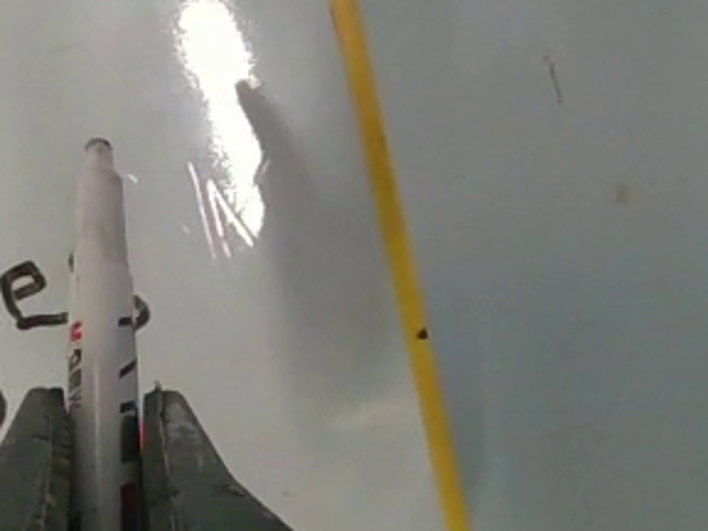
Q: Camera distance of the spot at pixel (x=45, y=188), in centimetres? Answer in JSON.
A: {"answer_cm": 27}
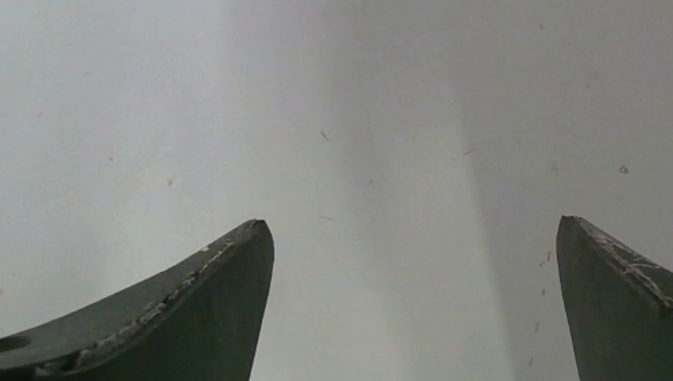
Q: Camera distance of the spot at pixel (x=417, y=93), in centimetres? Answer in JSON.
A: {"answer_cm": 29}
